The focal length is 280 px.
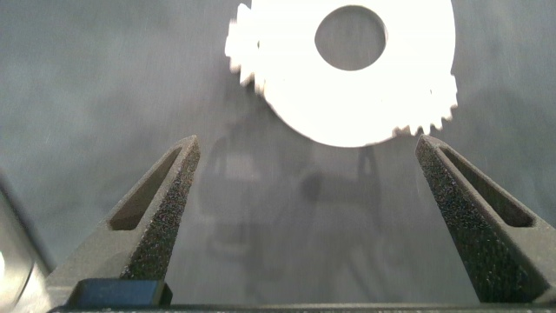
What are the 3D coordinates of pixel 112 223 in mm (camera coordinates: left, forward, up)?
(48, 79, -19)

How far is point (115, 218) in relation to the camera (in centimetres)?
8.0

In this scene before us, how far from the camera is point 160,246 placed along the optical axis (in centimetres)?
8.5

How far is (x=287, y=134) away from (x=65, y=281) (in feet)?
0.507

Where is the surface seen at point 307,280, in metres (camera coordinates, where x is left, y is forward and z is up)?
(-0.020, 0.212, -0.093)

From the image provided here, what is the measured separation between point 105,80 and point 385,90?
0.649 feet

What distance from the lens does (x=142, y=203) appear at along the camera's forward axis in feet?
0.289

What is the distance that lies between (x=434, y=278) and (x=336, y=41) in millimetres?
188

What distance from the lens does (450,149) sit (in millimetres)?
109

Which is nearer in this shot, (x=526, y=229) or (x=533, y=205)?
(x=526, y=229)

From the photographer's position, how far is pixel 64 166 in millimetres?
208

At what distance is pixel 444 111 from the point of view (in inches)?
7.38

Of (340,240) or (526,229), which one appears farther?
(340,240)

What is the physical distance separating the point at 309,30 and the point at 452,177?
137 mm

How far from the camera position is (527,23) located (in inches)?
7.51

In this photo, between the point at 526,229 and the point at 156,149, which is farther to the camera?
the point at 156,149

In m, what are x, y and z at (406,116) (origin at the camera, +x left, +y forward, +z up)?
(-0.084, 0.191, 0.027)

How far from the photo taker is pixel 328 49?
7.71 inches

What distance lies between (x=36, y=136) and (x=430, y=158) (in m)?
0.259

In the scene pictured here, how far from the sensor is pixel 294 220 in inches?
8.16

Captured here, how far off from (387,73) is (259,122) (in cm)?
9.5
